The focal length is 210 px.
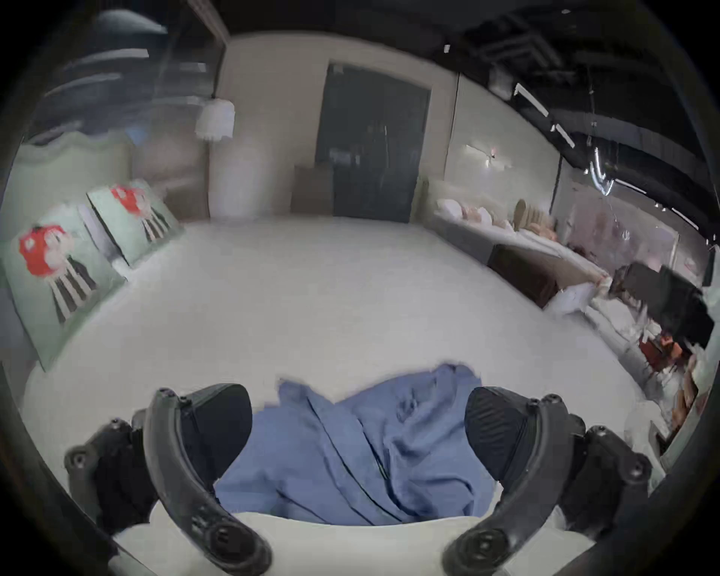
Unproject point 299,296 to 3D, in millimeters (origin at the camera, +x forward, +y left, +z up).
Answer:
(489, 145, -22)

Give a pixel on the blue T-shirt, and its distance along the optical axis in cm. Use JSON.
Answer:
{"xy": [363, 451], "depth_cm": 19.9}

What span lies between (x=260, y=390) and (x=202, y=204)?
2.655 meters

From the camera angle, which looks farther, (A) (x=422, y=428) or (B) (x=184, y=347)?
(B) (x=184, y=347)

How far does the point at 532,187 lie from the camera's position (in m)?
3.286

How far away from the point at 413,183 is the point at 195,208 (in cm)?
286.4

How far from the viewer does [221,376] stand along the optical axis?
0.871 feet

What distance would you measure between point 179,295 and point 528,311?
1.041 metres

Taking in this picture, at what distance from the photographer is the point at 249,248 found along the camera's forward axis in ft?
2.339

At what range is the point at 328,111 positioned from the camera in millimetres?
2018

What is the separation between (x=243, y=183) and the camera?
2.141 meters

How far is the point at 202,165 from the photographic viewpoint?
1768 mm

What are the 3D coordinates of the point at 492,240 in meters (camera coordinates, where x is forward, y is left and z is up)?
(1.766, -1.261, 0.455)

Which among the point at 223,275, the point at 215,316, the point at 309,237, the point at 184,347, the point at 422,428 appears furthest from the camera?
the point at 309,237

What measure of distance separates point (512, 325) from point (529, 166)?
15.592ft

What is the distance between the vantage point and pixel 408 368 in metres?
0.343

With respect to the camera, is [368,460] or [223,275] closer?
[368,460]

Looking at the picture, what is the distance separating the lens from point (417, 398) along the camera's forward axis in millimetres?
278
